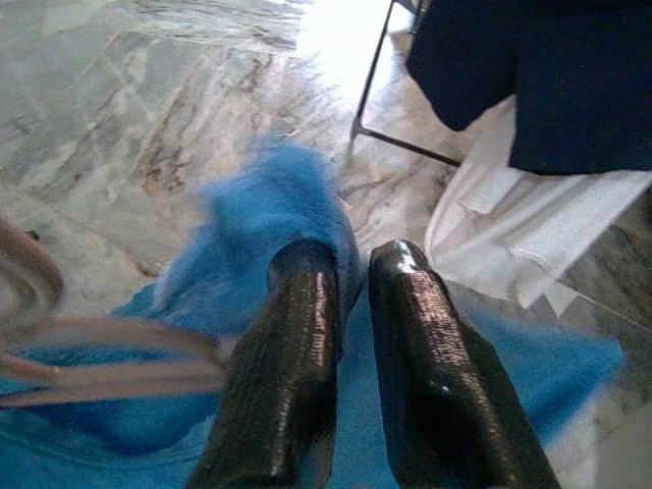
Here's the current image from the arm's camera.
How far into the scene is the spot at 104,241, counting from the camera? Reply in plain English. -> Around 95.0 cm.
Estimate the extra distance from the camera to the spot at 227,97 compared with the spot at 487,223. Reply in plain English. -> 50.7 cm, approximately.
I'd like to know which is nearer the camera: the spot at 313,107 or the spot at 408,315. Reply in plain English. -> Looks like the spot at 408,315.
Along the viewing direction, how far away is the spot at 393,179? Reply in plain English. -> Estimated at 116.0 cm.
How far from the spot at 408,315 is the spot at 73,261? Reply in plain English. -> It comes to 103.1 cm.
How far off is the spot at 227,97 from the spot at 393,179? Reply in plain English. -> Looks like 58.2 cm.
Estimate depth: the spot at 73,261. Reply in plain English. -> Approximately 91.9 cm.
